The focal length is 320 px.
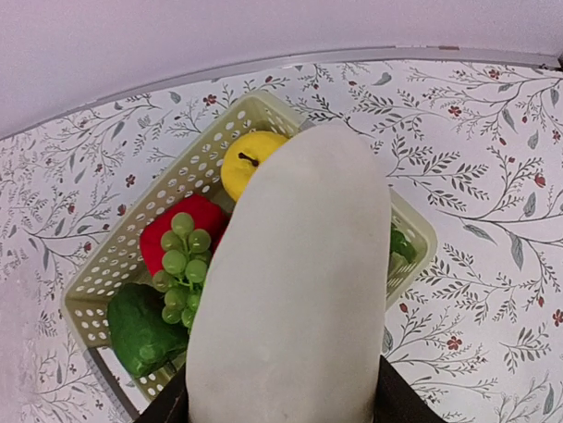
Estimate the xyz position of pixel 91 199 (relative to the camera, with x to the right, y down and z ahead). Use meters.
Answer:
(-0.265, -0.017, 0.385)

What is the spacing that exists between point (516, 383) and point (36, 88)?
2.563 ft

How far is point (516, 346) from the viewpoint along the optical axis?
0.234 metres

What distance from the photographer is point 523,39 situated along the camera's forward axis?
0.301 m

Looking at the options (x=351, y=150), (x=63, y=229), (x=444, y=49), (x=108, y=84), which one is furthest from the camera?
(x=108, y=84)

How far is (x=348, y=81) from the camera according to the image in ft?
1.141

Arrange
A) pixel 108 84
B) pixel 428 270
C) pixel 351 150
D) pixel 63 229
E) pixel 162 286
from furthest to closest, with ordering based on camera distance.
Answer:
1. pixel 108 84
2. pixel 63 229
3. pixel 428 270
4. pixel 162 286
5. pixel 351 150

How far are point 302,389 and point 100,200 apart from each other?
0.410m

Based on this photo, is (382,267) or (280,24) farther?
(280,24)

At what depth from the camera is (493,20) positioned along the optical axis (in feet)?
0.946

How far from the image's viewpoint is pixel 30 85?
1.272 feet

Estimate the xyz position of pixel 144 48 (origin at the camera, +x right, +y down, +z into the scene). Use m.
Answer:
(-0.186, -0.222, 0.363)

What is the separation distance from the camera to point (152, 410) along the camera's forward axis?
0.201 feet

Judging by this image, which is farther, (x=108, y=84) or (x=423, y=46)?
(x=108, y=84)

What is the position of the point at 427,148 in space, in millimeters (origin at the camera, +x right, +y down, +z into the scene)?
(155, -67, 307)

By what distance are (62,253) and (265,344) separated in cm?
44.1

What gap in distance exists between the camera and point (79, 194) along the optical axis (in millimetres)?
394

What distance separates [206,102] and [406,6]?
27.6 centimetres

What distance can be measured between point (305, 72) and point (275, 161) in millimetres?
318

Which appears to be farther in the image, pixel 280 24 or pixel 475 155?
pixel 280 24

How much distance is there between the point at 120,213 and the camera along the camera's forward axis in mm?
367

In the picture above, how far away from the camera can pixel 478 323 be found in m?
0.251

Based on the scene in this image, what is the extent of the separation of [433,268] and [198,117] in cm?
32.2
